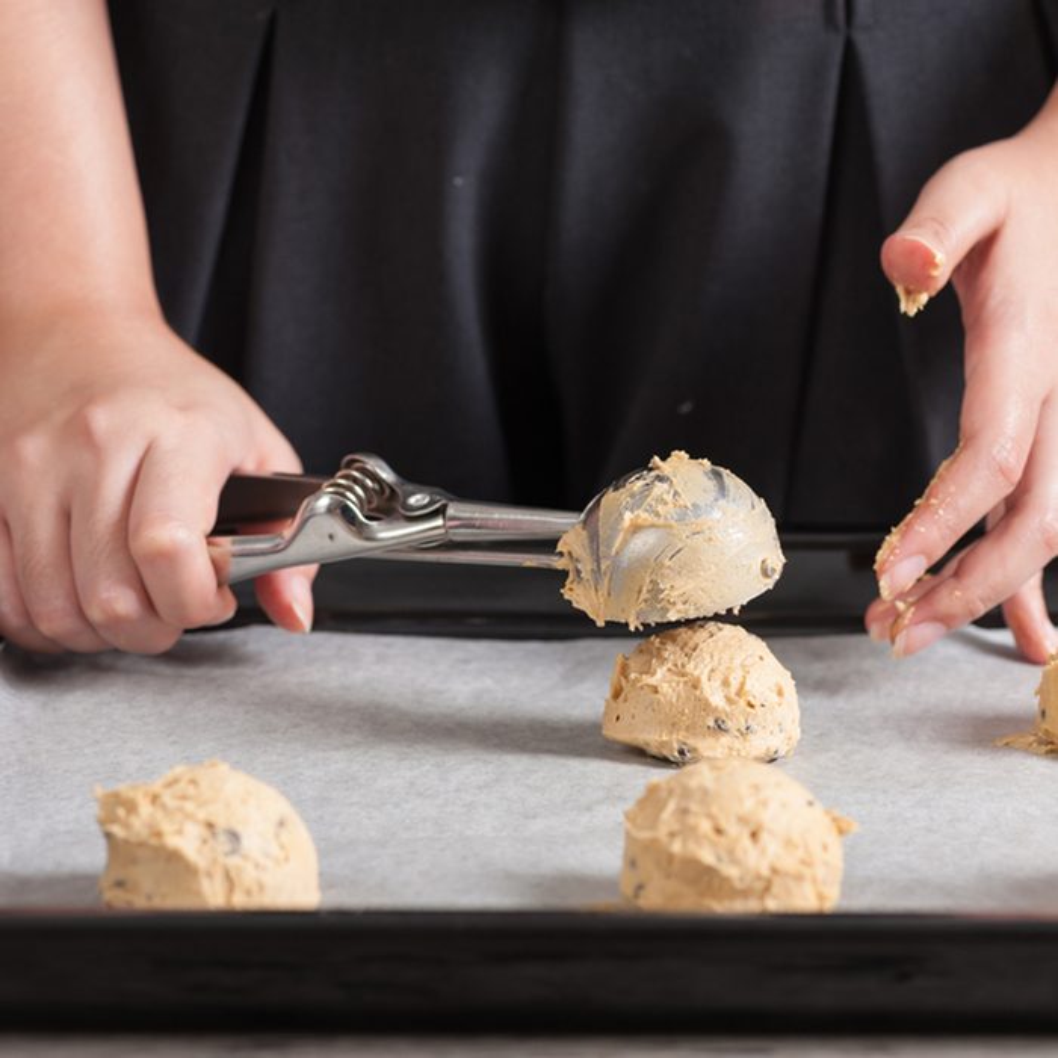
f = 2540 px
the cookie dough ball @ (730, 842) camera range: 559 mm
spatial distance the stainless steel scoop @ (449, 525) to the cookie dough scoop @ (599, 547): 44 mm
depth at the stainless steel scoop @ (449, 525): 673 mm
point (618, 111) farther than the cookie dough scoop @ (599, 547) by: 135 mm
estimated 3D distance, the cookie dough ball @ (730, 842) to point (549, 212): 306 mm
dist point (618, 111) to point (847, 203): 83 mm
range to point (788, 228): 812 mm
